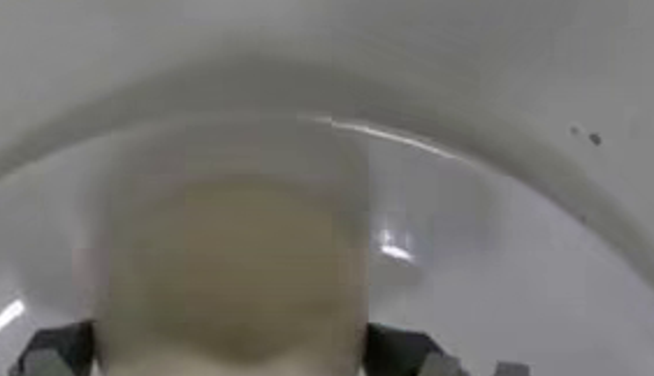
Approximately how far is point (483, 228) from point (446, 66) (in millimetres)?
59

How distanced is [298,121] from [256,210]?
0.099 feet

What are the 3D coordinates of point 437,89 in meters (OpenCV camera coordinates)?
(0.036, -0.034, 0.271)

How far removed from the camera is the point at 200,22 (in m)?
0.256

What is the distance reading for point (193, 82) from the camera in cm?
25.4

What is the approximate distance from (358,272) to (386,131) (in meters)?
0.045

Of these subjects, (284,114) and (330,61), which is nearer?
(284,114)

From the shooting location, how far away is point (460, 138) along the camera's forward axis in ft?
0.890

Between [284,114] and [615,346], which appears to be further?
[615,346]

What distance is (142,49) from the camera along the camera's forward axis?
0.251 meters

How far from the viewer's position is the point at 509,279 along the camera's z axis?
25.7 centimetres

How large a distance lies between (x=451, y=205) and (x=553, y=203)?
32 mm

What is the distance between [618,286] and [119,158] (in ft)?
0.529

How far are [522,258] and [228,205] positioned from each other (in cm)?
9.6

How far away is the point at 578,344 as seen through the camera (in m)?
0.261

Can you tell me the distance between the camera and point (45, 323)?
0.226 meters

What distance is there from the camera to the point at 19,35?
9.56 inches

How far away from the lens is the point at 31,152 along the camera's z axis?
0.241 meters

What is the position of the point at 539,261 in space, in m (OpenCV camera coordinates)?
(0.065, 0.023, 0.256)

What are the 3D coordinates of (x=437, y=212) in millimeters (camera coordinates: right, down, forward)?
(33, 7, 250)
